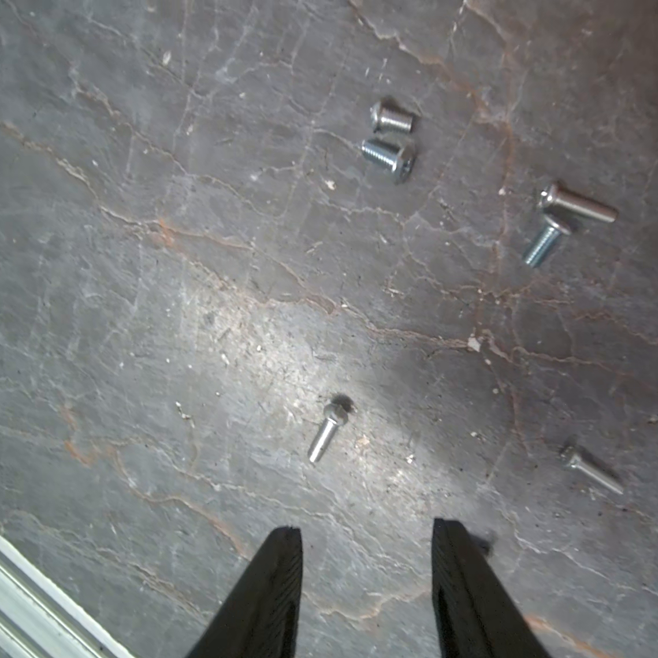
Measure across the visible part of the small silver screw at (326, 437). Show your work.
Actual span ≈ 2.3 cm
Edge pixels: (318, 460), (339, 404)
Apparent span = √((339 - 318)² + (460 - 404)²) = 60 px
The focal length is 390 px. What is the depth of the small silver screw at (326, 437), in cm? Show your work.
Depth = focal length · actual span / apparent span = 390 · 2.3 / 60 = 14.9 cm
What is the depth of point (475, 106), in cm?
12.3
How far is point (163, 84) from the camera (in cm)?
13.7
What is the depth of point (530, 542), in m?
0.147
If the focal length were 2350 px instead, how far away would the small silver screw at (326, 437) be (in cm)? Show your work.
Depth = focal length · actual span / apparent span = 2350 · 2.3 / 60 = 90.1 cm
